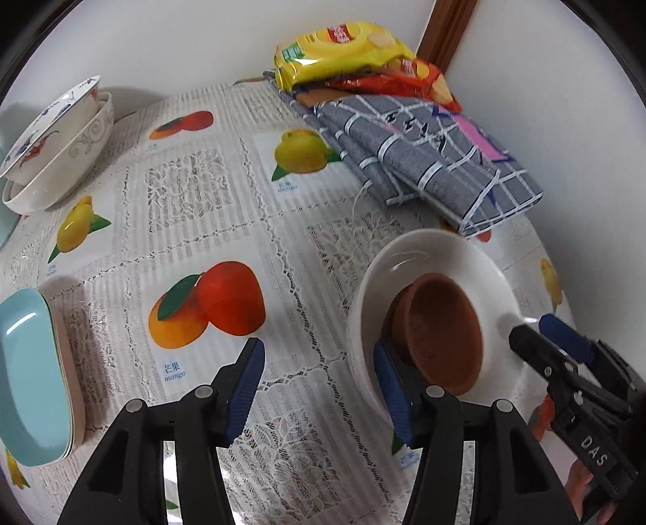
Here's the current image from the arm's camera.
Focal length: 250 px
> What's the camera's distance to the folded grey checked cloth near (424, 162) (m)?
0.163 metres
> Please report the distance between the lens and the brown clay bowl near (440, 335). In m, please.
0.133 metres
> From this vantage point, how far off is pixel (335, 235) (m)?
0.190 metres
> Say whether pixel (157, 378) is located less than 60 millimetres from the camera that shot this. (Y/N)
N
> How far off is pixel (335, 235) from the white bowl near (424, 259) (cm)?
7.4 centimetres
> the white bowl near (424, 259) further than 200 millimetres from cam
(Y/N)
N
